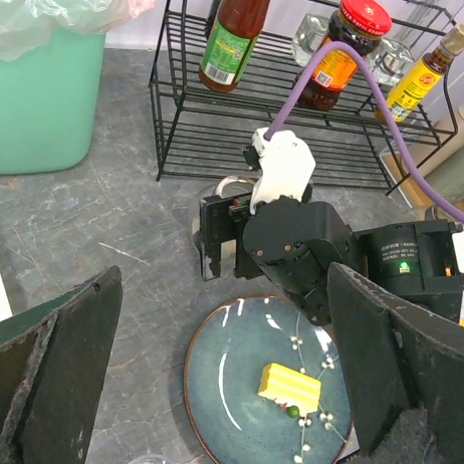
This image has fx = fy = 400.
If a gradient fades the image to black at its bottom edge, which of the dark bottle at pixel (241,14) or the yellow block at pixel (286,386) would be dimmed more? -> the yellow block
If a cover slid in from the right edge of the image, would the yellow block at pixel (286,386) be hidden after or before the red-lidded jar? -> after
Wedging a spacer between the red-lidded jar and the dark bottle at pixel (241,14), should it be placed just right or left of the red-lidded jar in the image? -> left
